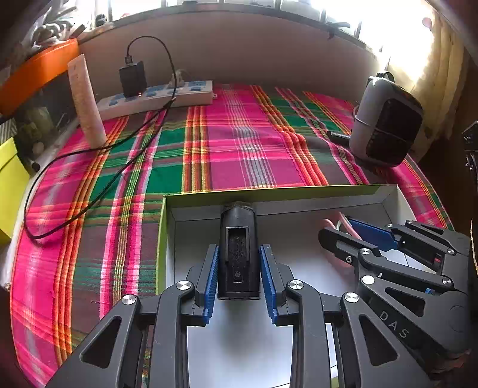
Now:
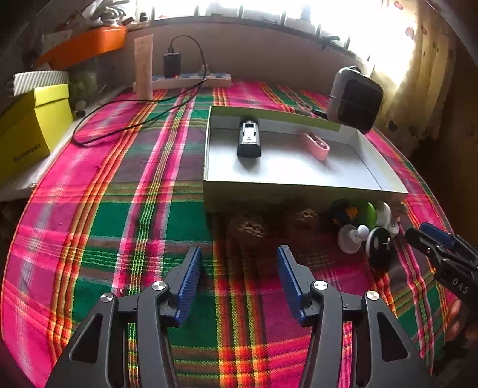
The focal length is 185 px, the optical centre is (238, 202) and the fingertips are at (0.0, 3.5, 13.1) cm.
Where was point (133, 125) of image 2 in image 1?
[76, 211]
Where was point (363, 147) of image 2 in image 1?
[401, 209]
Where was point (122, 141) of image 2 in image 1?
[66, 244]
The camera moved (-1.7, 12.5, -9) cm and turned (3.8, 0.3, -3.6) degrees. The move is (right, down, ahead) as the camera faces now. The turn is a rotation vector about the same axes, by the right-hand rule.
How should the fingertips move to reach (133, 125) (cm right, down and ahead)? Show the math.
In image 1: (76, 211)
Lens distortion: too large to triangulate
Depth by eye ≈ 22.0 cm
Right of the camera ≈ -15.4 cm
Down from the camera ≈ -11.3 cm
Offset = (right, down, depth) - fingertips = (-15.4, -11.3, 22.0) - (0.0, 3.5, 13.1) = (-15.4, -14.8, 8.9) cm
Would closing now pinch that exact spot? no
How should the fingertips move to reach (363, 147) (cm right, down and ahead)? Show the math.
In image 1: (401, 209)
Lens distortion: too large to triangulate
Depth by eye ≈ 23.7 cm
Right of the camera ≈ 20.0 cm
Down from the camera ≈ -8.9 cm
Offset = (right, down, depth) - fingertips = (20.0, -8.9, 23.7) - (0.0, 3.5, 13.1) = (20.0, -12.4, 10.6) cm
Would closing now pinch that exact spot? no
